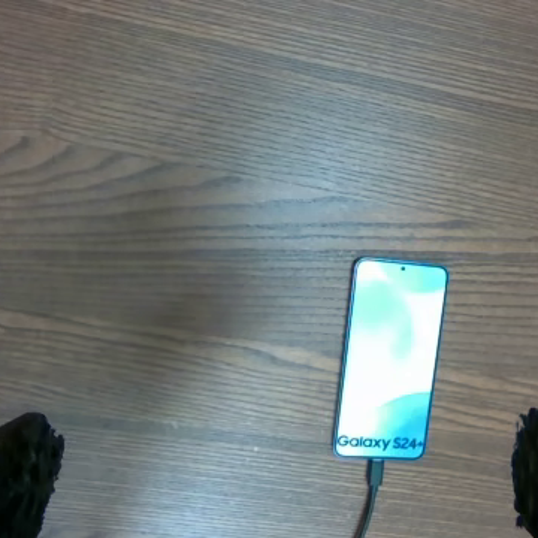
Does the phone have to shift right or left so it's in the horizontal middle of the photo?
left
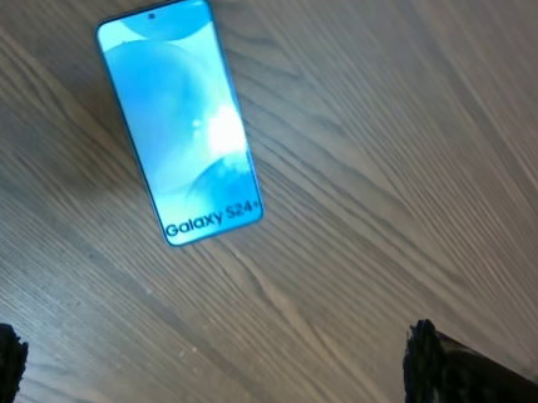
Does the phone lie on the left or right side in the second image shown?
left
